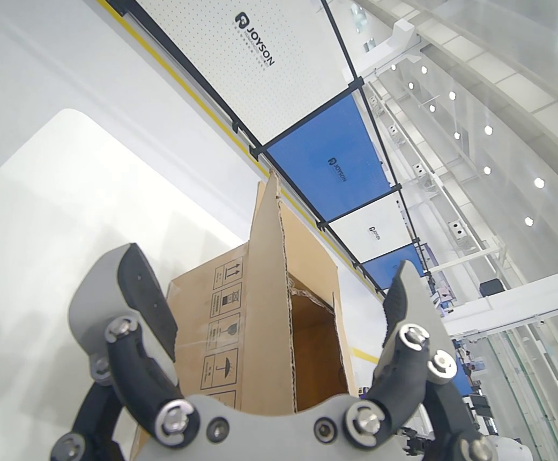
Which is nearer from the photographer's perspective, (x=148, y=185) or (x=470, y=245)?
(x=148, y=185)

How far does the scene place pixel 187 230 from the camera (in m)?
0.479

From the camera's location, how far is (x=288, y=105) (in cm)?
231.7

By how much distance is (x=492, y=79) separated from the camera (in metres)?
5.055

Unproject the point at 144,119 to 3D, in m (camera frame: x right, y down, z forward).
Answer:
(-0.777, -0.644, 1.483)

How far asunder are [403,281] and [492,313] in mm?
6381

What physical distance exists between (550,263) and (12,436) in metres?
7.435

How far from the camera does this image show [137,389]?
0.207 feet

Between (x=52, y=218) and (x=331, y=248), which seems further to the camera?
(x=331, y=248)

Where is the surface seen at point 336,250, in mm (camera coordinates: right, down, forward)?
(867, 300, 3851)

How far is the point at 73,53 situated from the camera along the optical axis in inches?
47.43

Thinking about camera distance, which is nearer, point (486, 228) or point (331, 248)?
point (331, 248)

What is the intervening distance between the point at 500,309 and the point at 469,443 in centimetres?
643.5

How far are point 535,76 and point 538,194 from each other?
2201mm

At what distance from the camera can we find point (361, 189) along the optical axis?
314.0 cm

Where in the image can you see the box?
(267, 336)

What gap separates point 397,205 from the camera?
3.380 metres

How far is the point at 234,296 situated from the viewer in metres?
0.265
